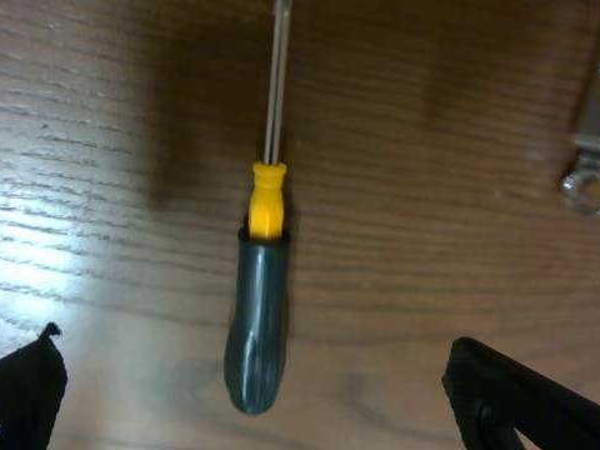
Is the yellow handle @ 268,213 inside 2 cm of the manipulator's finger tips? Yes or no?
no
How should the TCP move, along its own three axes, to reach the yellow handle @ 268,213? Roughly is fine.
right: 1 cm / up: 2 cm / forward: 5 cm
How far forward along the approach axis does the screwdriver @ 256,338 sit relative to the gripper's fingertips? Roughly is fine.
4 cm
